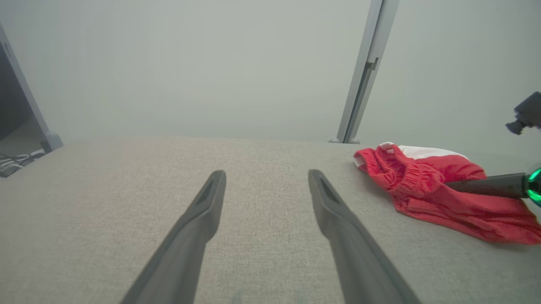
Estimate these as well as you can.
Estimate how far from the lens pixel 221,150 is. The distance between the lens and pixel 221,150 is 0.357 metres.
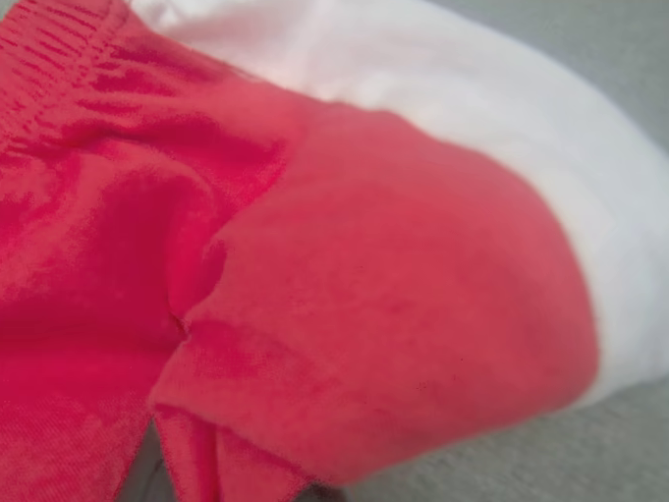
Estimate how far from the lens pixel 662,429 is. The distance between the lens and pixel 662,429 is 0.110 metres.
